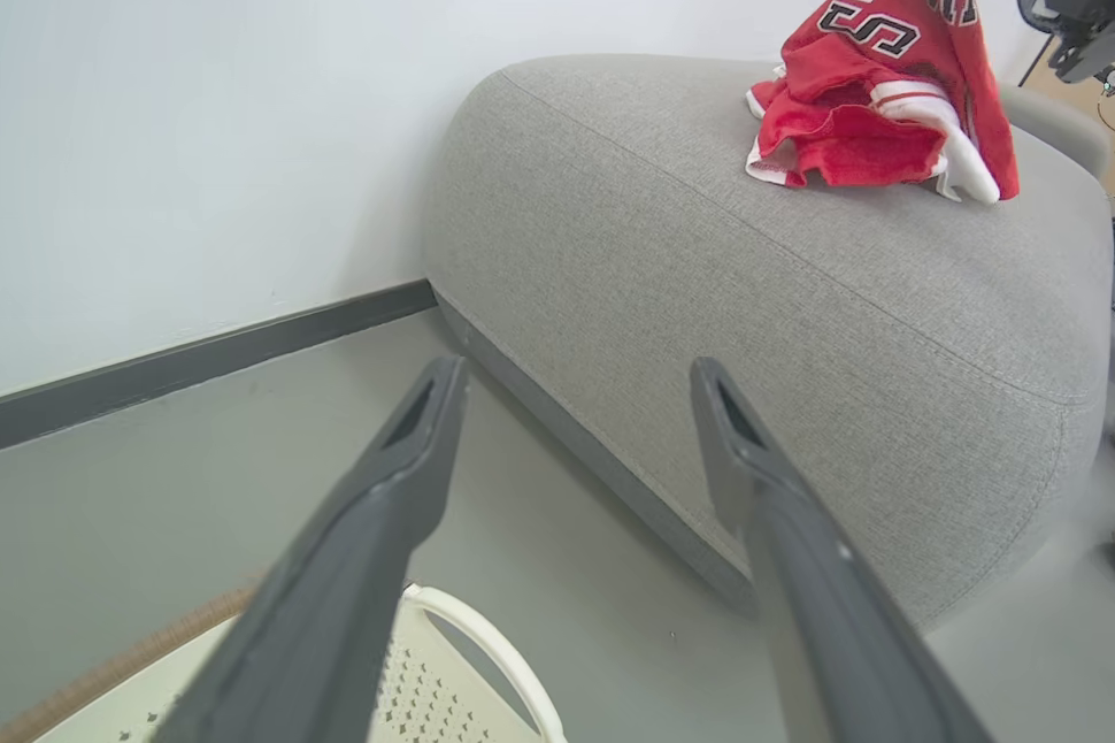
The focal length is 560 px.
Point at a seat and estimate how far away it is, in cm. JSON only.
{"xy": [755, 295], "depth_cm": 35.4}
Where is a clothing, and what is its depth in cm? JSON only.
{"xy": [875, 87], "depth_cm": 36.2}
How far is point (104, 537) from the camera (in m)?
0.394
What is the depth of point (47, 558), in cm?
37.2
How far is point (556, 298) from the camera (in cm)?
45.1
